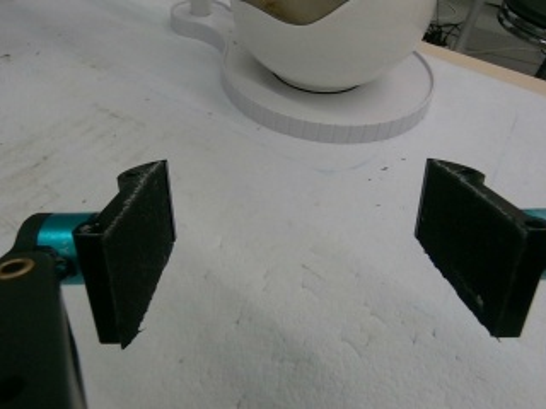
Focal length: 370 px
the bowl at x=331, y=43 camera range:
8 inches
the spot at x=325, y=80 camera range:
10 inches
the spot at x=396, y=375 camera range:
6 inches
